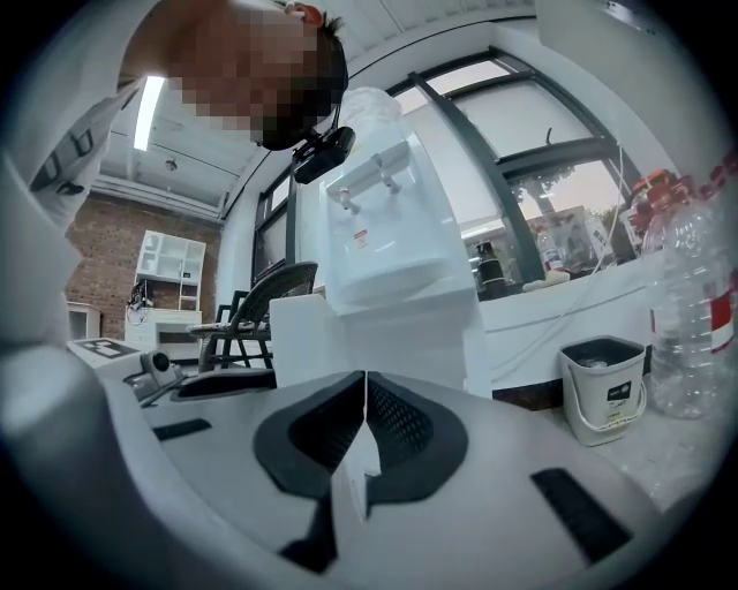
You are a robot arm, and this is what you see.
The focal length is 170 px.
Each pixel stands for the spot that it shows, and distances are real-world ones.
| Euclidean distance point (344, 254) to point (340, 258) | 1.5 cm |
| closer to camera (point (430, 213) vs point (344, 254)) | point (430, 213) |
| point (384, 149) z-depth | 33.6 cm |
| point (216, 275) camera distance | 245.8 cm |
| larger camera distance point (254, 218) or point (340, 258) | point (254, 218) |
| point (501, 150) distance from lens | 69.0 cm |
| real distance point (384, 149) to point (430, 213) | 20.5 cm |
